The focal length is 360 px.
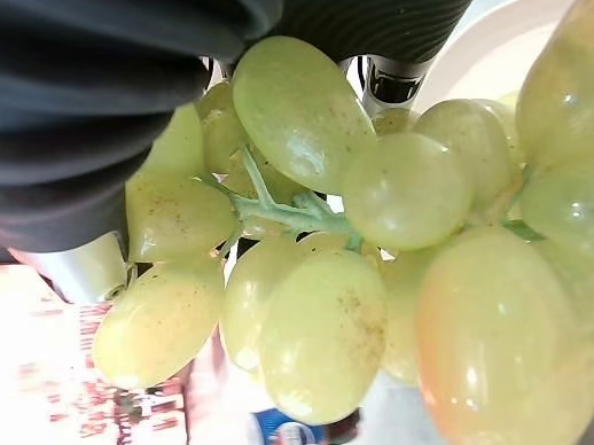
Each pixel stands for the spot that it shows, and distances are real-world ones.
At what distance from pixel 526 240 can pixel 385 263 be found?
0.03 meters

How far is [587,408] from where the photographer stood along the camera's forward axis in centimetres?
6.4

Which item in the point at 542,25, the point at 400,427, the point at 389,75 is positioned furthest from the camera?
the point at 400,427

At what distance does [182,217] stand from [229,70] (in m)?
0.03

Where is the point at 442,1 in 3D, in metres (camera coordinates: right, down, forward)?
(0.028, -0.043, 0.076)

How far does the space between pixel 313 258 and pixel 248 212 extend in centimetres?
2.2

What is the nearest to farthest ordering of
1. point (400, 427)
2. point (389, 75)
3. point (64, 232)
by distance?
point (64, 232)
point (389, 75)
point (400, 427)

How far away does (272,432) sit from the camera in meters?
0.40

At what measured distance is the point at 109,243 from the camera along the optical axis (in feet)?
0.24

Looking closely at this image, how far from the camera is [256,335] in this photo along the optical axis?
3.11 inches

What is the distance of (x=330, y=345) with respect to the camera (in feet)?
0.22

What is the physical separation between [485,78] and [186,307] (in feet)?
1.06

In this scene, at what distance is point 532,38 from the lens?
0.928 feet

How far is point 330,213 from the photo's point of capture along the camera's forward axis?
85 mm

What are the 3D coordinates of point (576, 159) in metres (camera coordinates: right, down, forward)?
(0.054, -0.012, 0.073)

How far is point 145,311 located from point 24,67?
0.05 m

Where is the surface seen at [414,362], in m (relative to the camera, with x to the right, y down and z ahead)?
(0.024, 0.029, 0.072)

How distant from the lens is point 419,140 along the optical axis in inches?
2.81

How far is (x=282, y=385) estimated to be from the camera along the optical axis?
0.223 ft

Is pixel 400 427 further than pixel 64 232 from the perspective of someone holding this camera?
Yes

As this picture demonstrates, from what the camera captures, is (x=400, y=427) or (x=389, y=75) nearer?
(x=389, y=75)

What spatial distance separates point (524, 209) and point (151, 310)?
0.265 feet

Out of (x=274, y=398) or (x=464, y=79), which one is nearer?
(x=274, y=398)
